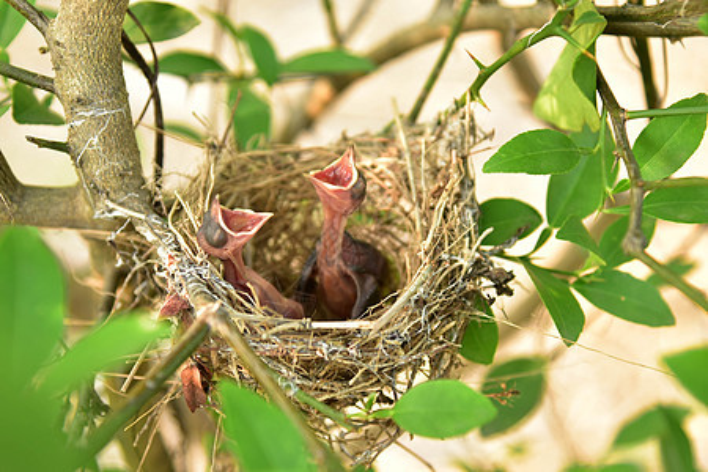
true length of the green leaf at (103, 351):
4 centimetres
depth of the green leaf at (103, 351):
30 centimetres
